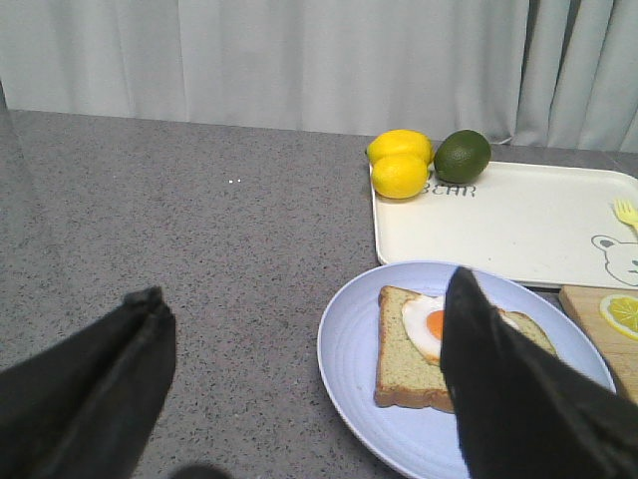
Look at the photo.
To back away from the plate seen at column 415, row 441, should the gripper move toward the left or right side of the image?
left
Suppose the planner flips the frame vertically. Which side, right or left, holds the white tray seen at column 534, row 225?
right
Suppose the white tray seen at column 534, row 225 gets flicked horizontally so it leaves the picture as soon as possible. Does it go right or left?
right
